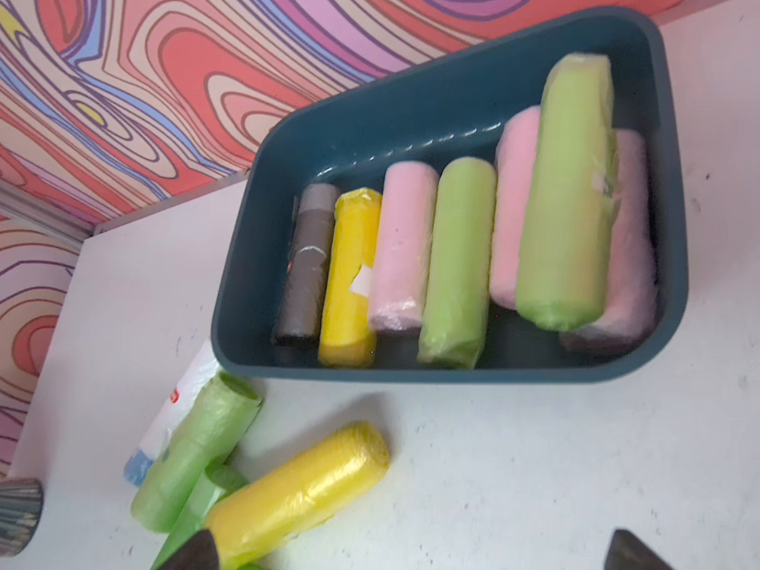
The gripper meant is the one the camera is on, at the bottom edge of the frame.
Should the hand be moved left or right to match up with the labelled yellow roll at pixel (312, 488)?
My answer: left.

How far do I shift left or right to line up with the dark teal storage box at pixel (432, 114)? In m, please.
That's 0.017 metres right.

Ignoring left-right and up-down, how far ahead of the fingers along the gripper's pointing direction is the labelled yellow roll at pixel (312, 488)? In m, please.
Roughly 0.160 metres.

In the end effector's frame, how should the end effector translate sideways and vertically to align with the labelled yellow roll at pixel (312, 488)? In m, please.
Shift 0.074 metres left and 0.156 metres down.

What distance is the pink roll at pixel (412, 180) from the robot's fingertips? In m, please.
Roughly 0.294 metres.

